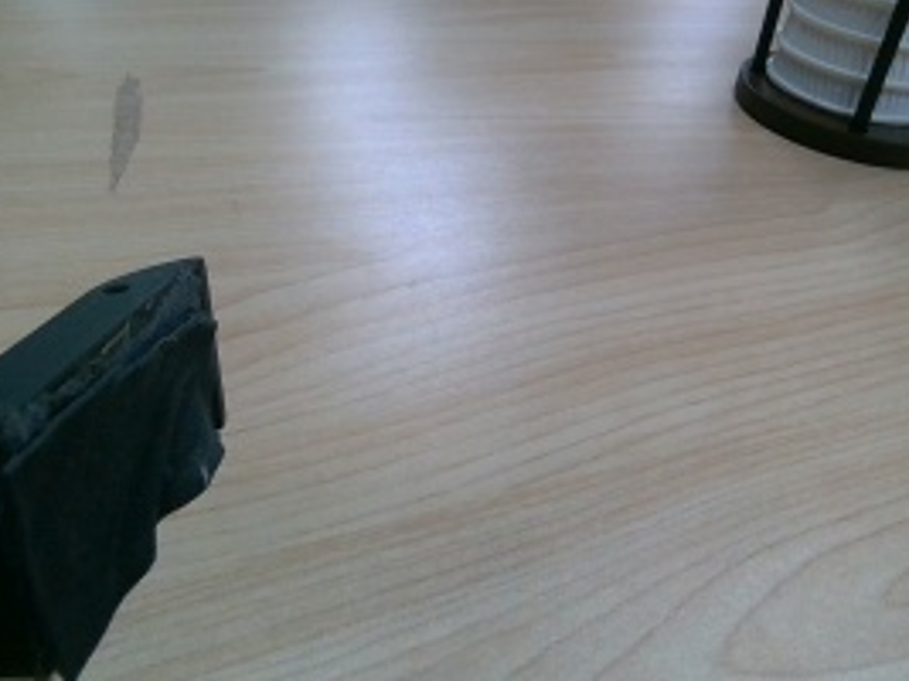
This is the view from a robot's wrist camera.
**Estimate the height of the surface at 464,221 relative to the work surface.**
about 0.000 m

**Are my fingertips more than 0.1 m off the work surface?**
no

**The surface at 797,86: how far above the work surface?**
about 0.017 m

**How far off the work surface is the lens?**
about 0.130 m

